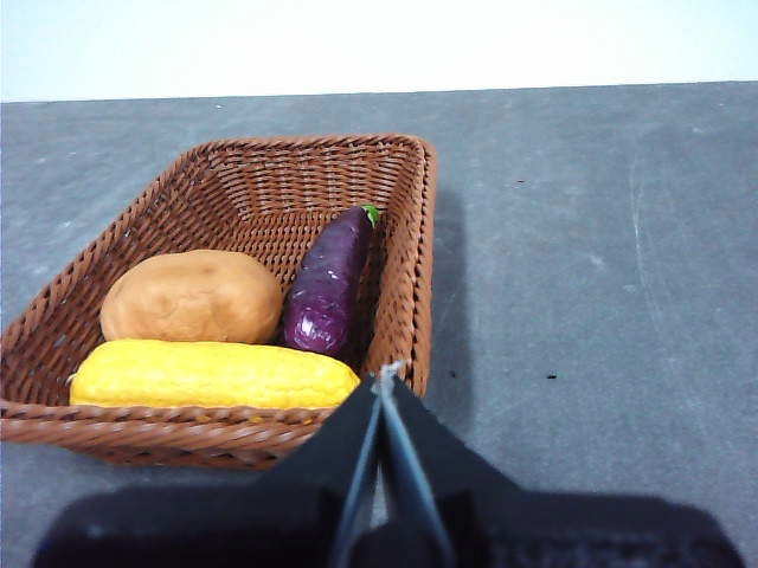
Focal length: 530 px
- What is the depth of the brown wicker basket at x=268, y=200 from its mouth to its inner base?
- About 2.2 in.
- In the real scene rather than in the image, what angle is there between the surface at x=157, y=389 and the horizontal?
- About 23°.
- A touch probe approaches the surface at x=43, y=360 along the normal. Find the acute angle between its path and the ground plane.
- About 16°.
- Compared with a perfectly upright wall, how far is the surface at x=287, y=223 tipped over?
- About 88°.
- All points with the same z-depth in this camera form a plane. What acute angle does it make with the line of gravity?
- About 36°.
